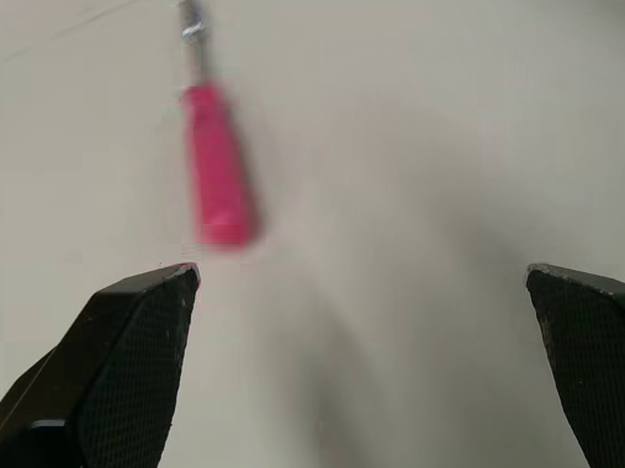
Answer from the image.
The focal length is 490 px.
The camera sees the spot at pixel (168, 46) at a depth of 27.1cm.
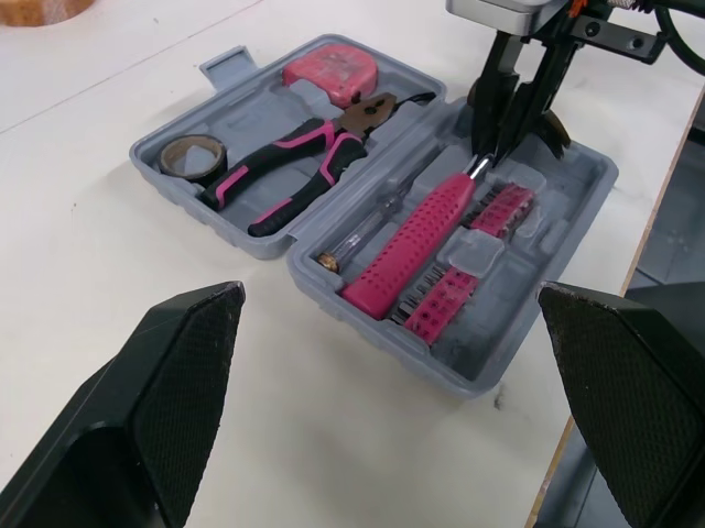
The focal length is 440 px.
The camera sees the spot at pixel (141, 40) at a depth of 37.7cm.
